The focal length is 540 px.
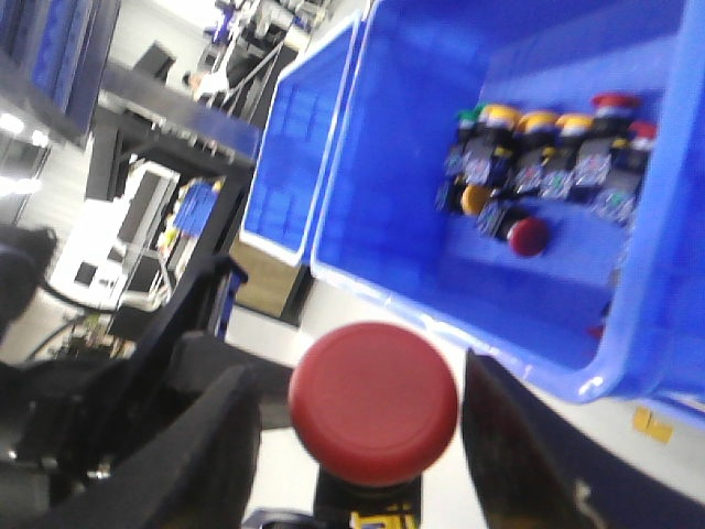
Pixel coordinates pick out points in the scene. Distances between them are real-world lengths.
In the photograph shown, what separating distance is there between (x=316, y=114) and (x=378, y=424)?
94.3cm

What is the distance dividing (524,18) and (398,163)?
0.646 ft

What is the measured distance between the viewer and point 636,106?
412mm

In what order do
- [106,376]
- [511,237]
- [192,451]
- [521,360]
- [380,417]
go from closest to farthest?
1. [192,451]
2. [380,417]
3. [106,376]
4. [521,360]
5. [511,237]

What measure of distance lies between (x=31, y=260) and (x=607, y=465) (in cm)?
16.5

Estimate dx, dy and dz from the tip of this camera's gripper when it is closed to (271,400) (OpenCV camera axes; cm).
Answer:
(-3.0, 2.0, 7.2)

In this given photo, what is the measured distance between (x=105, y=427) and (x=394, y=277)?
0.479m

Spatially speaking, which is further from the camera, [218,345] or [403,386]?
[218,345]

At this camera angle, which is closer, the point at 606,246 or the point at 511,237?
the point at 606,246

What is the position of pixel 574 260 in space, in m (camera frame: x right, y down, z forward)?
(0.183, 0.006, 0.456)

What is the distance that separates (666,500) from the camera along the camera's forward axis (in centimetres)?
6.5

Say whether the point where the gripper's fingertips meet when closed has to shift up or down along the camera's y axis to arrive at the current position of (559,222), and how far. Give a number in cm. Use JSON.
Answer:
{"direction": "up", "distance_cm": 5.9}

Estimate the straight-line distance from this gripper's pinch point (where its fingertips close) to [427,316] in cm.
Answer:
24.7

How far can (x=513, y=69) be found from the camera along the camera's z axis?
22.67 inches

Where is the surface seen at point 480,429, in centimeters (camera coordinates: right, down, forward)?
(2.4, 3.4, 10.5)

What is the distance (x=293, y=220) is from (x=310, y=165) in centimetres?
10.8

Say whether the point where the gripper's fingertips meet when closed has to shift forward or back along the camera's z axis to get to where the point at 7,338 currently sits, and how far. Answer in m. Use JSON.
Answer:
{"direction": "forward", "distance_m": 0.028}

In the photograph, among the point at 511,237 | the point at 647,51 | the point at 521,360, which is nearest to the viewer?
the point at 521,360

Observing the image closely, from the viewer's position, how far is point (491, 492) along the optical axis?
10.0 cm

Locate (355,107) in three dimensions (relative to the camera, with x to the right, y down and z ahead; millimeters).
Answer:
(-2, -164, 610)

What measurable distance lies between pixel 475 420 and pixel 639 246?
0.500ft

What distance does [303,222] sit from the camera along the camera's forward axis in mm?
1013

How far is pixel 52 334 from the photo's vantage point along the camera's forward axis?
0.153 meters

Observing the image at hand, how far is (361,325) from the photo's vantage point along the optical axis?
0.391 ft

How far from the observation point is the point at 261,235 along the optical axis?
977 mm

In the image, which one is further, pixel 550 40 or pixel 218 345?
pixel 550 40

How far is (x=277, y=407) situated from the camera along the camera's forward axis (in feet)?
0.620
